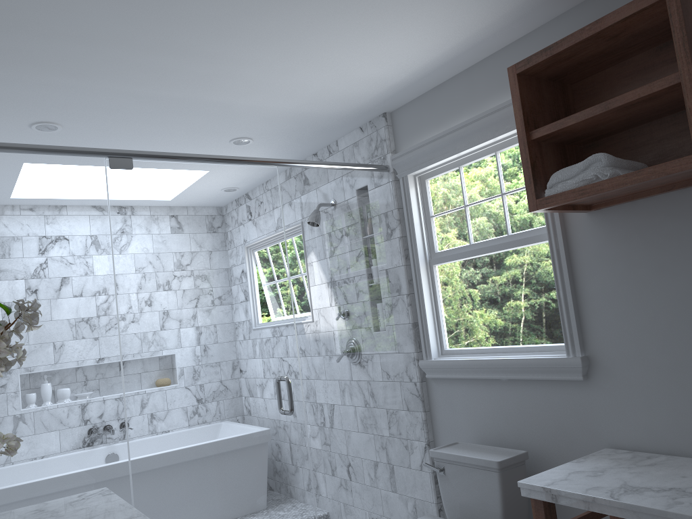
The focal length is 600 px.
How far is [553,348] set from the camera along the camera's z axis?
265cm

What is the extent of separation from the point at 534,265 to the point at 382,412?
383 inches

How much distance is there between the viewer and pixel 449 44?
2656mm

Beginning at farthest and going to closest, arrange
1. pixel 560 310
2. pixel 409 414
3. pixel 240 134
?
1. pixel 409 414
2. pixel 240 134
3. pixel 560 310

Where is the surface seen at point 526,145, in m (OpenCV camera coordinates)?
(0.67, -0.43, 2.24)

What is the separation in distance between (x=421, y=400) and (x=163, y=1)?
2305 mm

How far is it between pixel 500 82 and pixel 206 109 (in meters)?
1.46

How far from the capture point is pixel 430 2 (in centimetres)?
228

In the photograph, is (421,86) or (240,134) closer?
(421,86)

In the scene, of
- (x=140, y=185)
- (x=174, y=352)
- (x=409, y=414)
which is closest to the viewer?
(x=409, y=414)

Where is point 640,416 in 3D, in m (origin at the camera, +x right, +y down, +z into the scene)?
(1.12, 0.60, 2.29)

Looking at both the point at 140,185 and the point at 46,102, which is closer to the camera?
the point at 46,102

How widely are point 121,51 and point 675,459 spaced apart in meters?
2.58

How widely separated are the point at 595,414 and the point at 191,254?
578cm

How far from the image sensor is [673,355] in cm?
218

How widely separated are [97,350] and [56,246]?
1.41 meters

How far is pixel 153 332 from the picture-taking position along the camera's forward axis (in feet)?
21.6

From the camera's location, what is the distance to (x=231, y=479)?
18.0ft

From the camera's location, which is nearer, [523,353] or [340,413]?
[523,353]

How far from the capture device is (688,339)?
83.8 inches

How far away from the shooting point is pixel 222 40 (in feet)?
7.79

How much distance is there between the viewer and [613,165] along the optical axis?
2037 millimetres

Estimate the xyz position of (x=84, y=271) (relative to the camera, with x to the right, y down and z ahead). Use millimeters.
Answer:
(-2940, 133, 6745)
